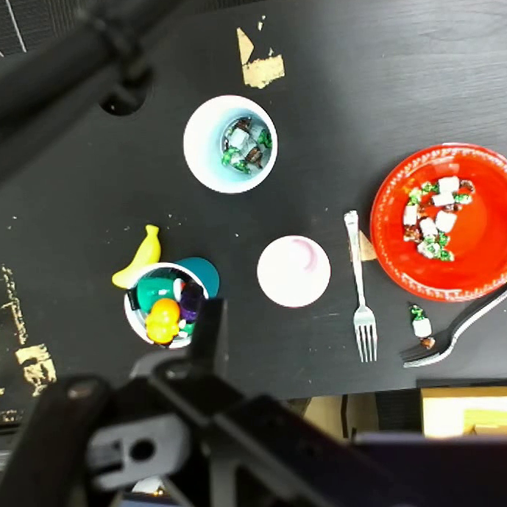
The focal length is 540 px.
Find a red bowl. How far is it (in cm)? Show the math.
Location: (497, 223)
Opposite edges: (427, 149), (480, 296)
Span in pixels = sqrt((480 - 427)**2 + (296 - 149)**2) = 156 px
True span ~ 17.7 cm
Distance from the camera = focal length * true span / span in pixels = 540 * 17.7 / 156 = 61.3 cm
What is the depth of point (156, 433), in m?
0.111
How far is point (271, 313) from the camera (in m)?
0.704
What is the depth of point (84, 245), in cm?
72.3
